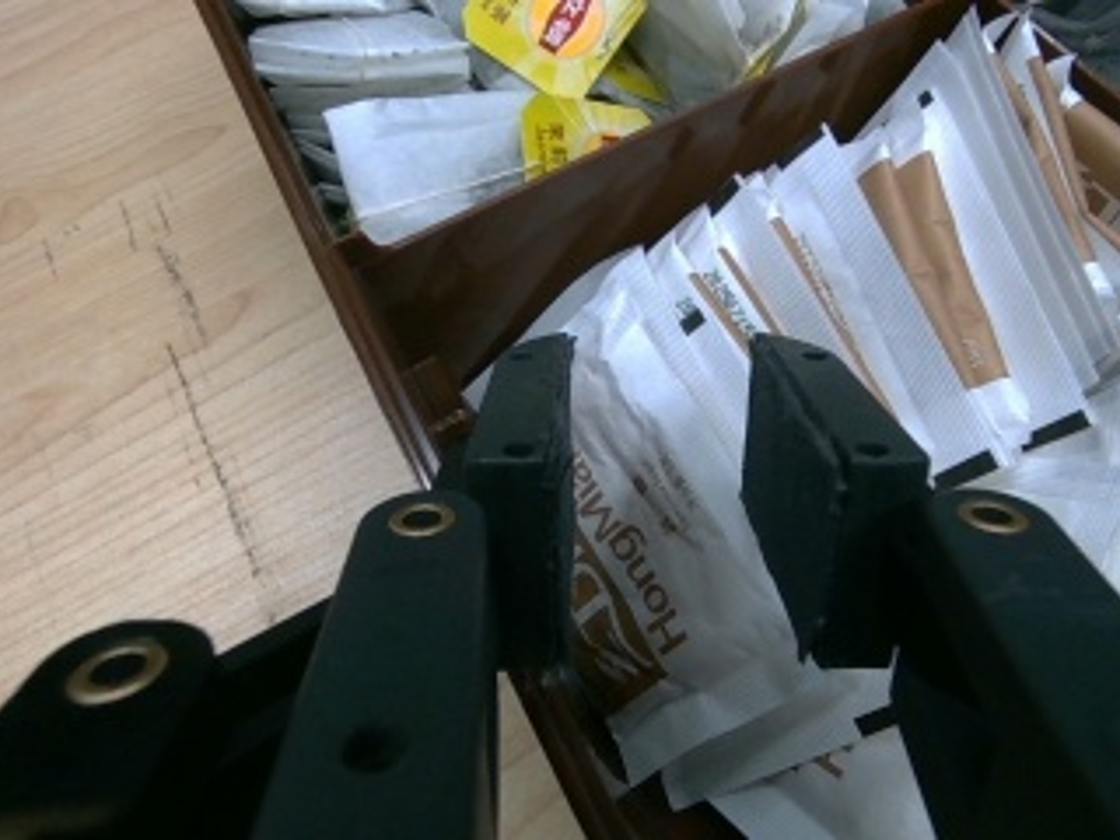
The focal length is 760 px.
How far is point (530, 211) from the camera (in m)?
0.128
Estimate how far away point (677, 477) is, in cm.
11.5
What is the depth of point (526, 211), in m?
0.128
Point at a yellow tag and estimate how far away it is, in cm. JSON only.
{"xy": [554, 40], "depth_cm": 15.3}
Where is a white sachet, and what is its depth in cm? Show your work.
Pixel: (425, 148)
Edge pixels: (345, 181), (519, 130)
Size in the image = sqrt((519 - 345)^2 + (181 - 130)^2) = 181 px
True size ≈ 3.3 cm
Depth = focal length * true size / size in the image = 760 * 3.3 / 181 = 13.9 cm
